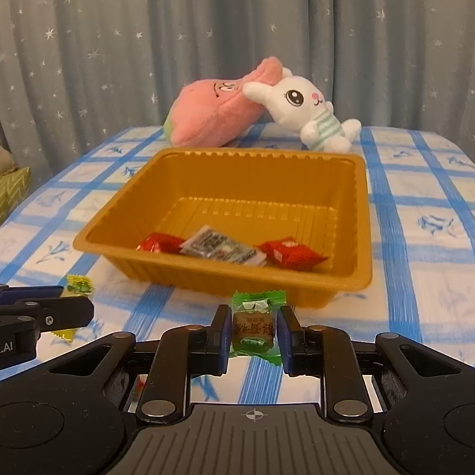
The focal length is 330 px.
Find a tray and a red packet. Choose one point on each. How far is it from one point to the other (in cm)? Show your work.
Tray: pixel (255, 195), depth ≈ 42.2 cm
Red packet: pixel (158, 241), depth ≈ 32.3 cm
Offset across the image ≈ 11.4 cm
Depth offset = 42.2 - 32.3 = 9.9 cm
Total distance = √(offset across the image² + depth offset²) = √(11.4² + 9.9²) = 15.1 cm
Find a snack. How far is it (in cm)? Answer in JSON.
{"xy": [212, 245], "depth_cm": 33.0}
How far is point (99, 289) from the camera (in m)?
0.321
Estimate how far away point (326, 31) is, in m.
0.597
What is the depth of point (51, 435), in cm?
4.2
